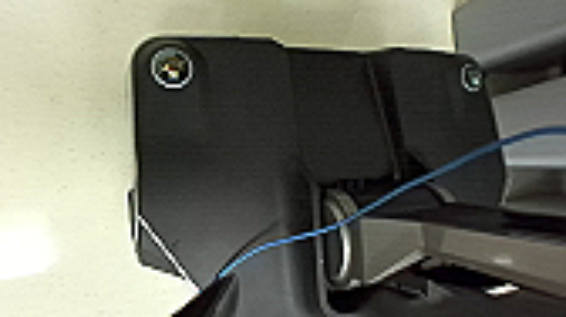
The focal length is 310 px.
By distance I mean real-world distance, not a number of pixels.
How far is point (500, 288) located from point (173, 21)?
0.744 m

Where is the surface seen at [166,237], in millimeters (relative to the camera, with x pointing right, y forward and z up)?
(-148, 391, -102)

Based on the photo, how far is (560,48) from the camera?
815 millimetres

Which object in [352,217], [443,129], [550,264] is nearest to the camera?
[550,264]

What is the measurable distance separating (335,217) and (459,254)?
146 mm

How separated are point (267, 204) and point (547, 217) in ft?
0.967

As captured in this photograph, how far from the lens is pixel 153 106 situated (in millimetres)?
409

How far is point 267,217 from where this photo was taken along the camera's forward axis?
1.375 ft

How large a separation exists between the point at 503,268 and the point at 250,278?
0.281m

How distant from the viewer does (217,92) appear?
43.7 cm

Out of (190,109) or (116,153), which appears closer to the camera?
(190,109)

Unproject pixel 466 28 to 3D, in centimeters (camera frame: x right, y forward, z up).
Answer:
(56.5, 93.9, 39.8)

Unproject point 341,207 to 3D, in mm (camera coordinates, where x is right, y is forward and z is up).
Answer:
(73, 378, -61)

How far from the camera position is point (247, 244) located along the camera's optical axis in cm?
40.7

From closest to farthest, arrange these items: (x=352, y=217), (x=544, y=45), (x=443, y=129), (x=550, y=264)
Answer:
(x=550, y=264), (x=352, y=217), (x=443, y=129), (x=544, y=45)

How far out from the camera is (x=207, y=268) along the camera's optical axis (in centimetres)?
39.3

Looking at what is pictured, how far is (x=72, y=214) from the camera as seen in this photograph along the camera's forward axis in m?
0.615

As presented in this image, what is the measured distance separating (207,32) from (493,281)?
705mm

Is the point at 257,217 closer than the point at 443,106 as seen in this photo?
Yes

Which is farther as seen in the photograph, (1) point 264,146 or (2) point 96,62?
(2) point 96,62

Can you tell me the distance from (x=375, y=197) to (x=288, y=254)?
0.454 ft

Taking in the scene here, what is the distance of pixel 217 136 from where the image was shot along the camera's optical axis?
1.404 ft

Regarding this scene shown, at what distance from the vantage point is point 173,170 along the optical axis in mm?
407
